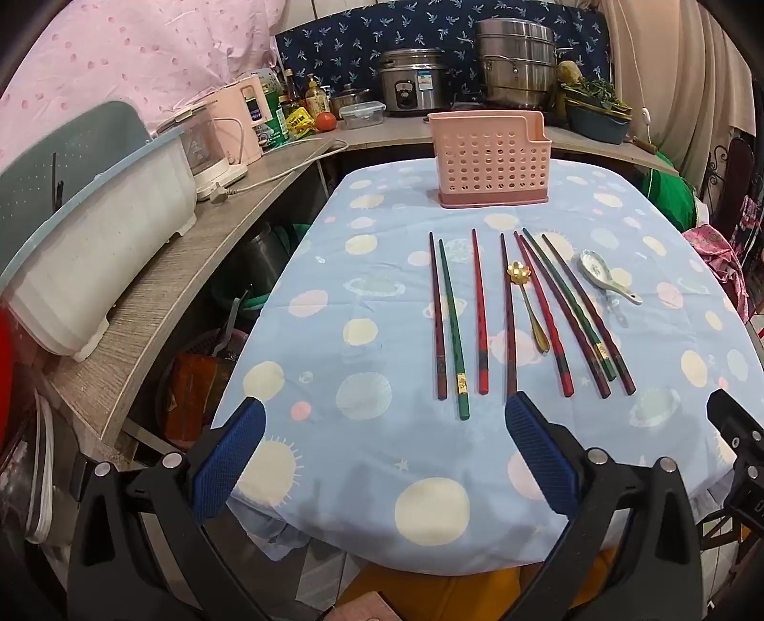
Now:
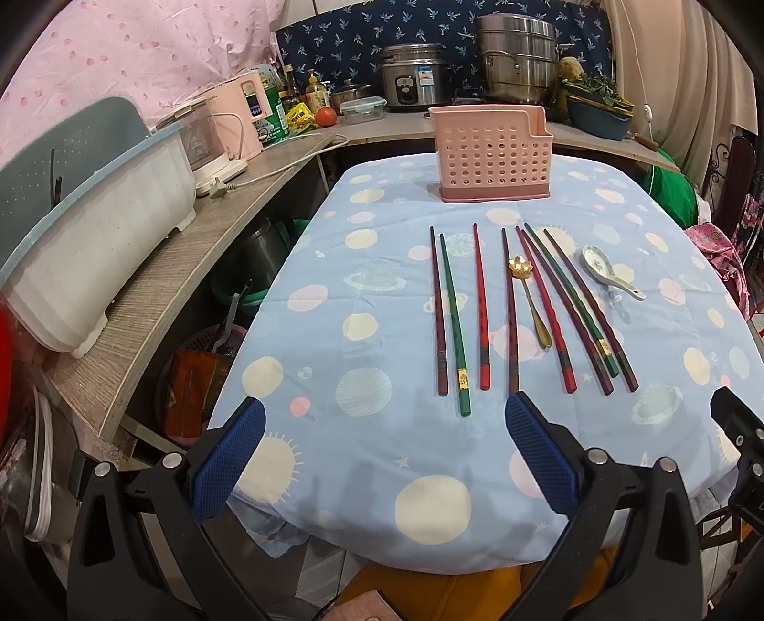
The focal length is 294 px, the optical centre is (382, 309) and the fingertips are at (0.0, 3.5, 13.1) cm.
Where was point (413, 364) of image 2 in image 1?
[412, 369]
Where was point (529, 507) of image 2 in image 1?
[528, 509]
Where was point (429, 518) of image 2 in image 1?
[429, 520]
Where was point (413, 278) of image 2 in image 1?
[413, 284]
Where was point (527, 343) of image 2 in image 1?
[525, 348]
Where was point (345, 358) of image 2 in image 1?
[346, 362]
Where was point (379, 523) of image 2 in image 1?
[379, 525]
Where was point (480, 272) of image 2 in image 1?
[479, 277]
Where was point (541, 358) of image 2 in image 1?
[539, 362]
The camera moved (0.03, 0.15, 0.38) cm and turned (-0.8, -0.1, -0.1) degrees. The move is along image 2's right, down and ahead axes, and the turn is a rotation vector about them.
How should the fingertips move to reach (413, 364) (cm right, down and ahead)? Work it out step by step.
Same point in image 1: (412, 369)
Lens distortion: small
With the camera's turn undone = (412, 369) rotated by (0.8, 0.1, 0.1) degrees = (412, 365)
Disparity in x = 412 - 413 = -1 px, too small to triangulate
Depth by eye ≈ 24.9 cm
Right of the camera = (x - centre x) * depth / focal length = (413 - 382) * 24.9 / 294 = 2.6 cm
Down from the camera = (y - centre y) * depth / focal length = (364 - 309) * 24.9 / 294 = 4.7 cm
From the fingertips = (right, down, depth) - fingertips = (2.6, 4.7, 24.9) - (0.0, 3.5, 13.1) = (2.6, 1.2, 11.8) cm
Is that point where the fingertips would close? no
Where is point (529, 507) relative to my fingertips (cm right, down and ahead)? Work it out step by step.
Same point in image 1: (528, 509)
Lens distortion: too large to triangulate
Depth by eye ≈ 14.9 cm
Right of the camera ≈ 10.1 cm
Down from the camera ≈ 13.6 cm
From the fingertips = (right, down, depth) - fingertips = (10.1, 13.6, 14.9) - (0.0, 3.5, 13.1) = (10.1, 10.1, 1.8) cm
Is that point where the fingertips would close? no
